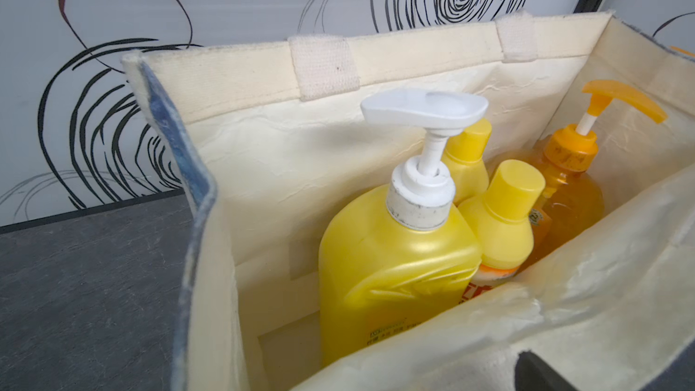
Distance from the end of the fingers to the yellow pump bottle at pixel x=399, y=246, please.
about 7.7 cm
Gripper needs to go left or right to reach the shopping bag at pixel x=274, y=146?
left
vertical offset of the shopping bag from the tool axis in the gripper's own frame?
up 2.7 cm
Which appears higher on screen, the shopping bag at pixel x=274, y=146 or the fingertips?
the shopping bag at pixel x=274, y=146
